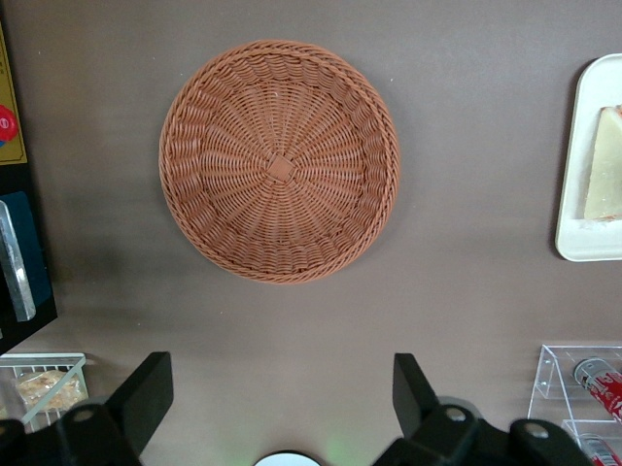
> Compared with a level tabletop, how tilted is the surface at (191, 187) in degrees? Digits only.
52
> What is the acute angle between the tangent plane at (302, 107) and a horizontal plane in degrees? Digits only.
4
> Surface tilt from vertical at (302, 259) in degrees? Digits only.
40
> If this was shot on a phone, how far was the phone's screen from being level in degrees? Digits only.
17
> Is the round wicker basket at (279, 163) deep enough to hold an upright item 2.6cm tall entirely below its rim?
yep
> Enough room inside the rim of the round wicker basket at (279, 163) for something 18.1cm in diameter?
yep
